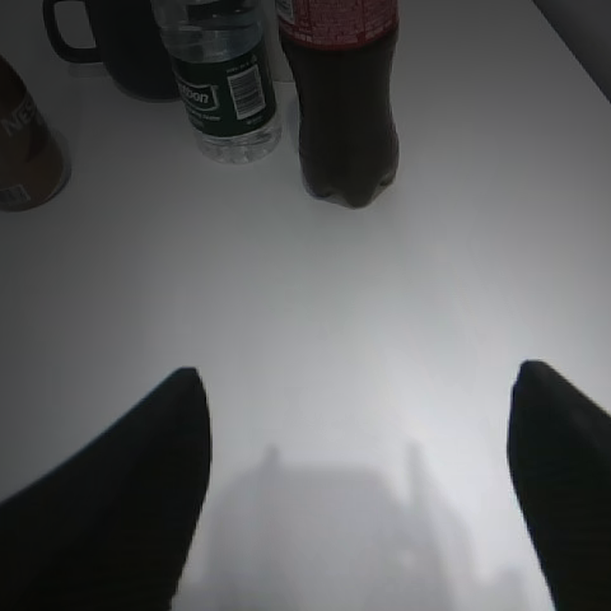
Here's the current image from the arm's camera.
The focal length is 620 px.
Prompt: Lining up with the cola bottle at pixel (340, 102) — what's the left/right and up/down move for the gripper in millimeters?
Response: 7 to the left / 25 up

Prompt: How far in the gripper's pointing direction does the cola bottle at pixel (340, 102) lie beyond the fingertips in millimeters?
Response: 226

